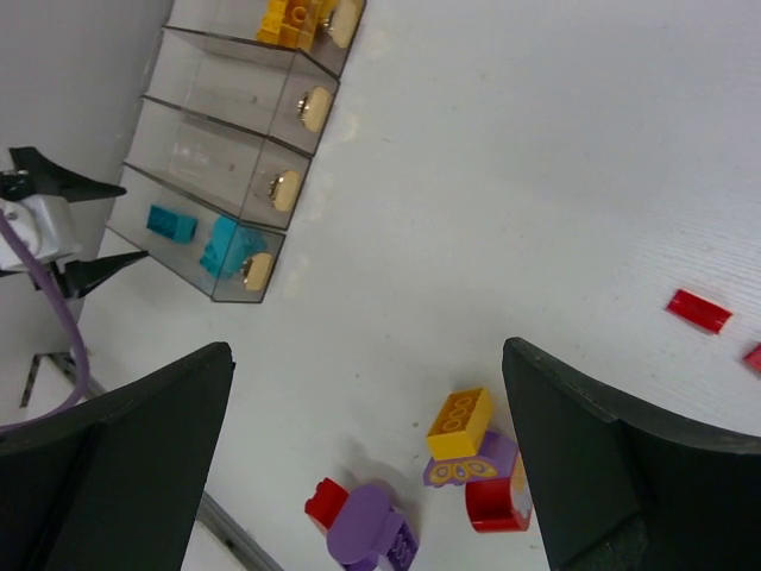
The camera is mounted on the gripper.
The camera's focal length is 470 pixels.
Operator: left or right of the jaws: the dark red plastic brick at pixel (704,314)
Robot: Pretty sure it's right.
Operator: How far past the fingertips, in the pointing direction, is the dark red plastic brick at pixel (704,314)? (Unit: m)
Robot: Approximately 0.092 meters.
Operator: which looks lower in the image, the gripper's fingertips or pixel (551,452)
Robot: In the image, pixel (551,452) appears lower than the gripper's fingertips.
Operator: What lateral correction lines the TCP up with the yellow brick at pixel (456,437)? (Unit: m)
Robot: 0.055 meters right, approximately.
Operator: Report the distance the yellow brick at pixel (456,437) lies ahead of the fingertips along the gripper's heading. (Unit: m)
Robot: 0.045 meters ahead.
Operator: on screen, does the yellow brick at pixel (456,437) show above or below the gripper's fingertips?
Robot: The yellow brick at pixel (456,437) appears below the gripper's fingertips in the picture.
